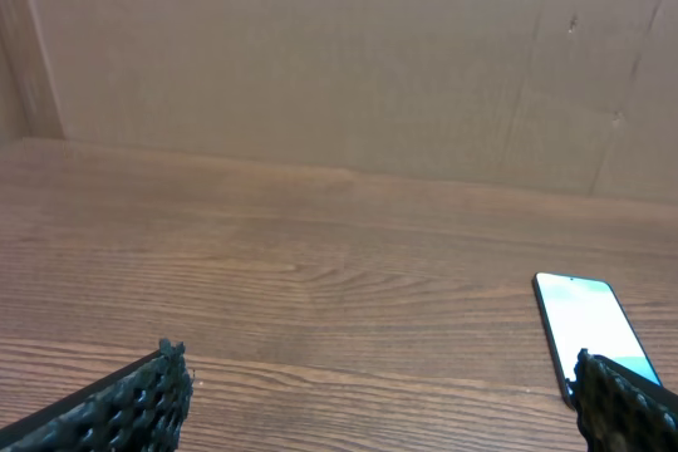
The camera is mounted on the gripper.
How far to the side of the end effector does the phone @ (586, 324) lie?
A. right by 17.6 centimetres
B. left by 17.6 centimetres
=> A
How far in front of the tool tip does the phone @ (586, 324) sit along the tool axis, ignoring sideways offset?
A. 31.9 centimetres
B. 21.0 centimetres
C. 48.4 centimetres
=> B
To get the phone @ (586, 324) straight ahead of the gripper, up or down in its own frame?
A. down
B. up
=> A
